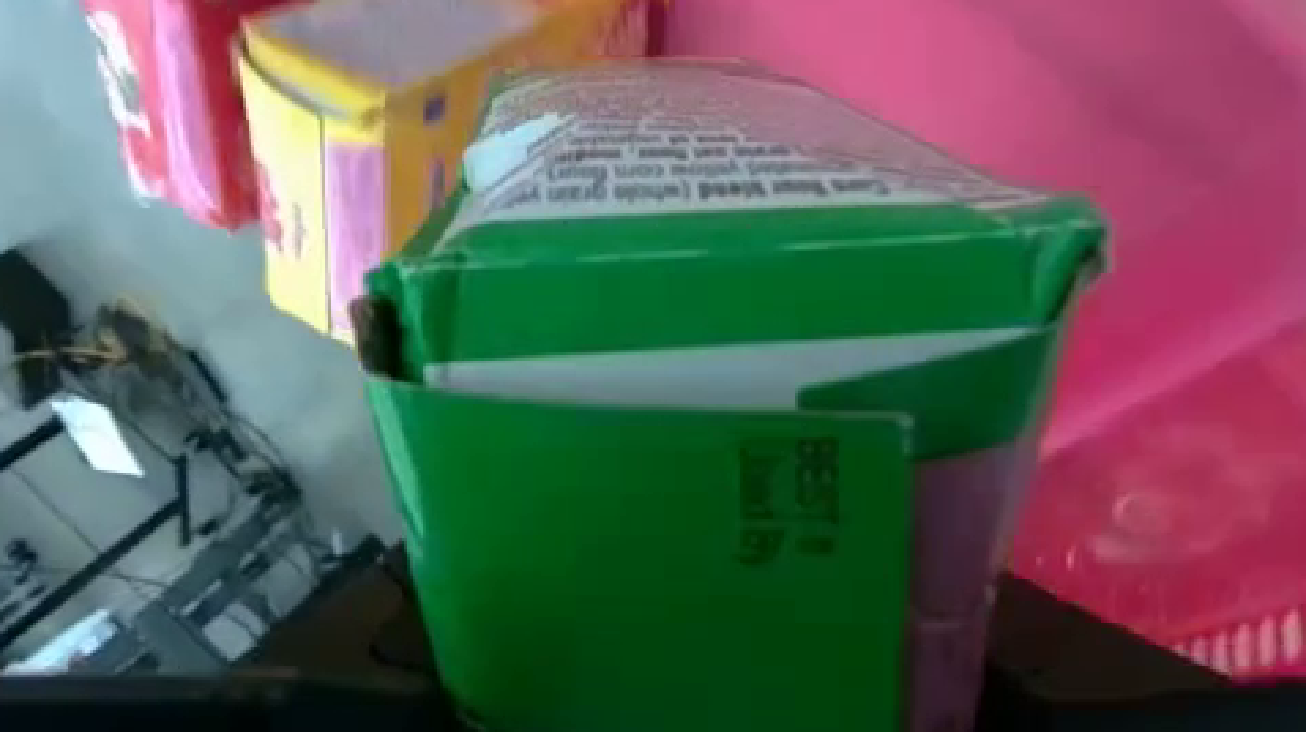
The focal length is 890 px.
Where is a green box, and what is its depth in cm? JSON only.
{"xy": [728, 465], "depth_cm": 5.1}
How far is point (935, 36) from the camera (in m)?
0.223
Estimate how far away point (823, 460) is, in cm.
5.1
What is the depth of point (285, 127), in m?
0.175
